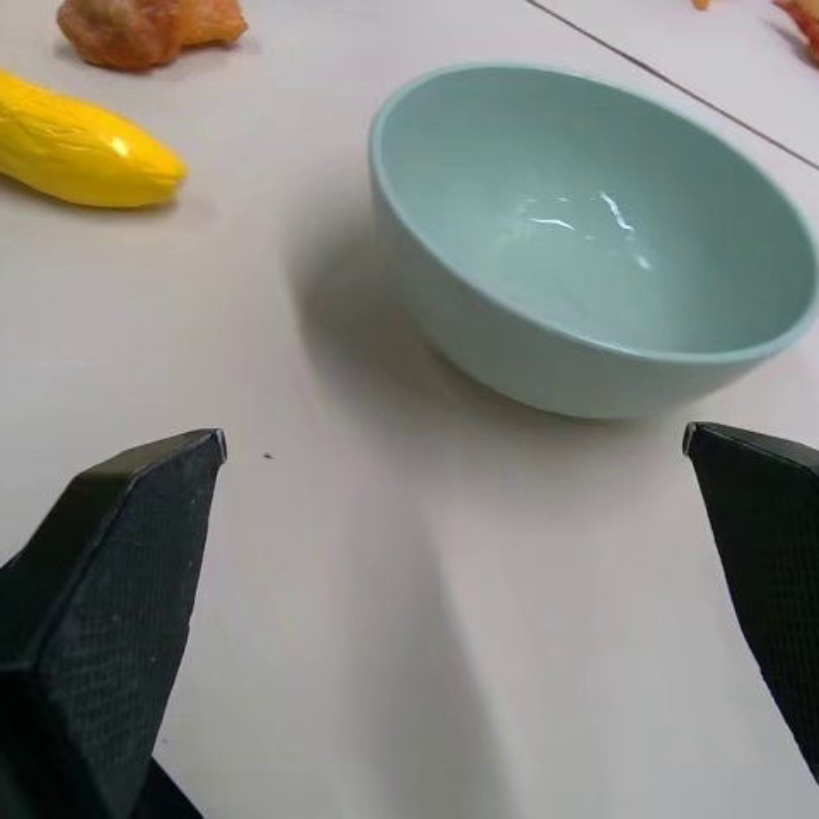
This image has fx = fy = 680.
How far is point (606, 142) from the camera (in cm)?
24.0
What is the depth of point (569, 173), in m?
0.245
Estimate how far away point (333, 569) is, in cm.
16.8
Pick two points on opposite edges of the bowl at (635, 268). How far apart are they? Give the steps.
Real size ≈ 11.5 cm
Endpoints: (371, 172), (805, 330)
Size in pixels = √((805 − 371)² + (330 − 172)²) = 462 px
